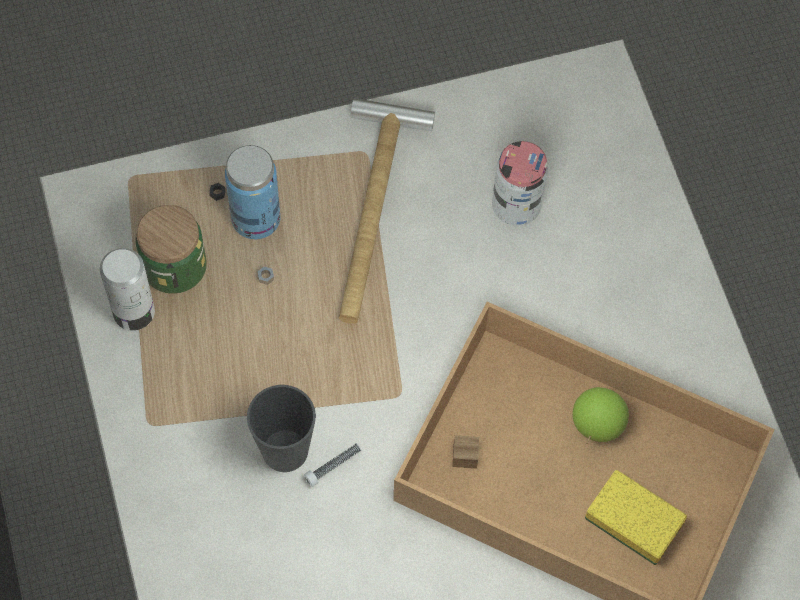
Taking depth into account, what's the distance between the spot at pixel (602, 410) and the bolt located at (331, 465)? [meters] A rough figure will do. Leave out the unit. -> 0.3
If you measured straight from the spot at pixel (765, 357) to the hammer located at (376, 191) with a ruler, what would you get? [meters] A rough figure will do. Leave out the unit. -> 1.2
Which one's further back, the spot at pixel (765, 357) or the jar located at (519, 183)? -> spot at pixel (765, 357)
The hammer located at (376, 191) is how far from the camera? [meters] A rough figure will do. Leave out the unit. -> 2.3
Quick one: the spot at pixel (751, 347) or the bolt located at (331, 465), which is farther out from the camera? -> spot at pixel (751, 347)
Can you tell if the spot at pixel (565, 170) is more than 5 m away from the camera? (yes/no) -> No
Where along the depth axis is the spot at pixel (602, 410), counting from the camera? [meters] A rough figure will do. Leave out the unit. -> 2.2
